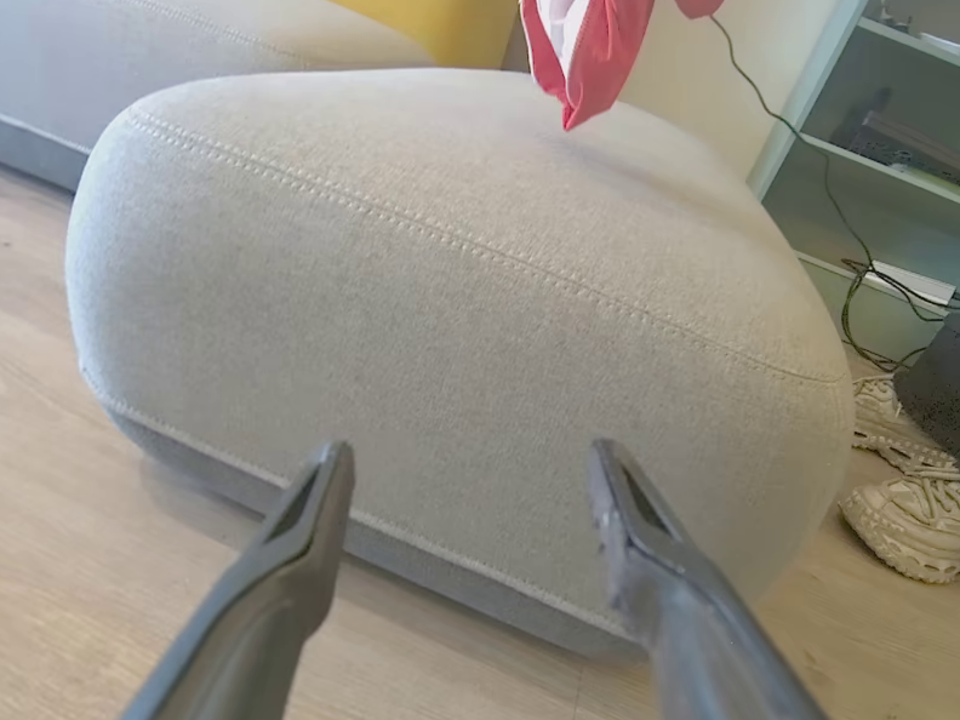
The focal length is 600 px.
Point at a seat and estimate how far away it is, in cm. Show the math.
Position in the image: (445, 270)
Opposite edges: (94, 154), (838, 485)
Apparent size = sqrt((838 - 94)**2 + (485 - 154)**2) = 814 px
Physical size ~ 53.0 cm
Depth = focal length * physical size / apparent size = 600 * 53.0 / 814 = 39.1 cm
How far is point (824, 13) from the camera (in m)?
1.381
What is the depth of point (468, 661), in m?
0.505
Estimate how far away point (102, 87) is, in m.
0.798
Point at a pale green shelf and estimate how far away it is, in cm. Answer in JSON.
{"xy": [942, 125], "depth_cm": 144.0}
